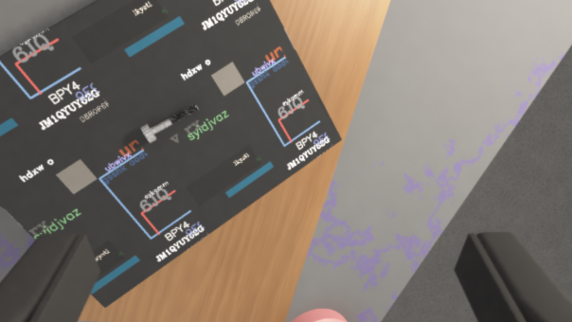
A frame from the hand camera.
(1) Camera-to-pixel <117, 96> range?
Solution: 9.8 in.
(2) How far away from the viewer does the box at <127, 80> sit?
Solution: 9.8 in.
(3) Check: pixel <354, 115> nearer than 30 in to camera? Answer yes or no.
Solution: Yes.
(4) Give me the range from the camera to the bolt at <165, 124>.
Solution: 10.0 in.
